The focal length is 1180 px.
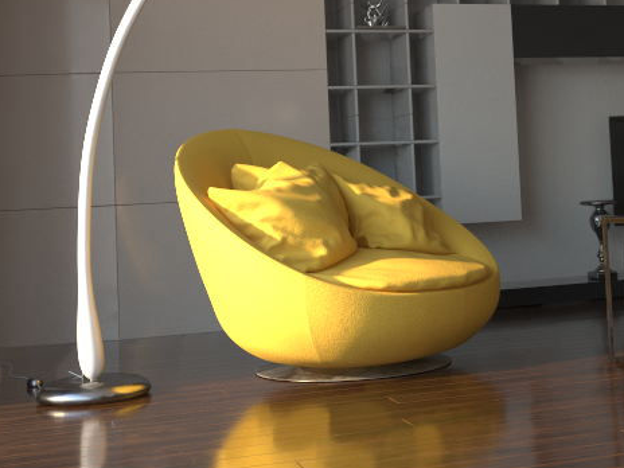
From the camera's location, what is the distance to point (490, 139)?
683 centimetres

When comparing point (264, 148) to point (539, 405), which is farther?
point (264, 148)

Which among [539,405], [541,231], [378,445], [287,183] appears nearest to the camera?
[378,445]

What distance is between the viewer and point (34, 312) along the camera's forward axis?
638 centimetres

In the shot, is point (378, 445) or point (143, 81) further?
point (143, 81)

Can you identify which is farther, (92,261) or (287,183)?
(92,261)

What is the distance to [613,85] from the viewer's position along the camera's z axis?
742 centimetres

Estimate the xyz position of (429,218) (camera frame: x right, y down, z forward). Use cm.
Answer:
(54, -7, 541)

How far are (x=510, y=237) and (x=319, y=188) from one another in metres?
2.79

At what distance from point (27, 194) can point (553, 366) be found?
10.1 feet

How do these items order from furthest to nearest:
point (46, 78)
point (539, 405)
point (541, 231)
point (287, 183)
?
point (541, 231) → point (46, 78) → point (287, 183) → point (539, 405)

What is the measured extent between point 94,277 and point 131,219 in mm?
346

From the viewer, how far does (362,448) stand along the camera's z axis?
3.33m

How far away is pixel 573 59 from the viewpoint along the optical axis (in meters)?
7.08

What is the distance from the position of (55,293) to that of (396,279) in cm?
258

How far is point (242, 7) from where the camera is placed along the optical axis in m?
6.50

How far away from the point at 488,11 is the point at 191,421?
12.2 feet

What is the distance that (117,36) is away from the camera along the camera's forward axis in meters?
4.37

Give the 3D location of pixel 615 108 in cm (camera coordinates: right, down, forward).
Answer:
(195, -80, 743)

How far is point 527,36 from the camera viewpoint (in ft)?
22.5

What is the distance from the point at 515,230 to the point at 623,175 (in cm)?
78

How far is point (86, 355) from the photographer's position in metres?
4.53

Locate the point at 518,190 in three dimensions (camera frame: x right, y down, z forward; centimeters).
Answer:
(121, -25, 688)
